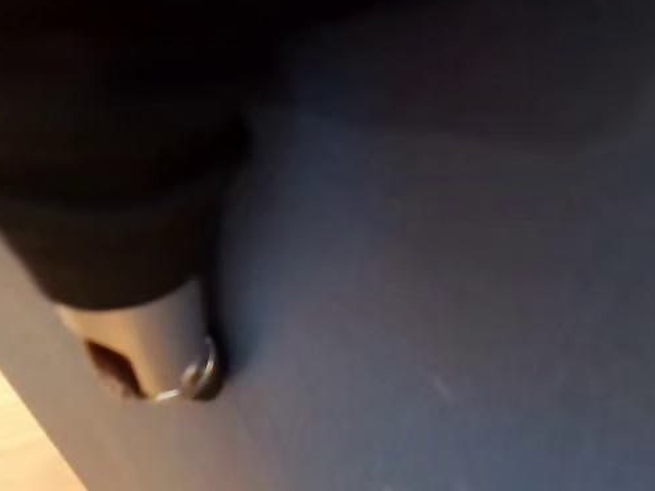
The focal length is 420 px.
In camera coordinates, the surface at (383,230) has a depth of 6.2 cm.
For the surface at (338,240) versus the surface at (609,43), closer to the camera is the surface at (609,43).
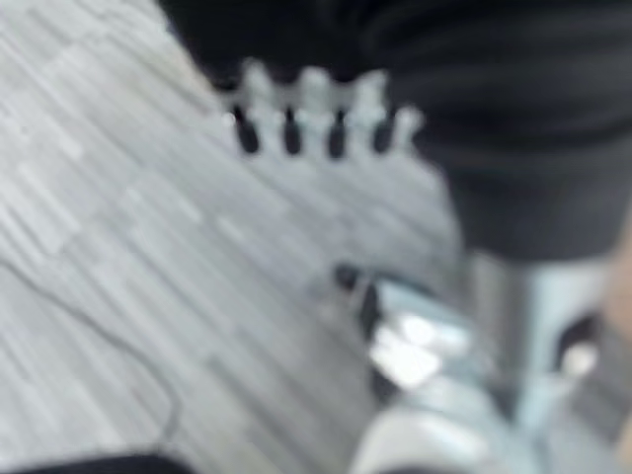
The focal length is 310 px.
In camera coordinates, the surface at (501,214) has a depth of 14.6 cm.
For the surface at (592,345) versus the surface at (449,30), closer to the camera is the surface at (449,30).
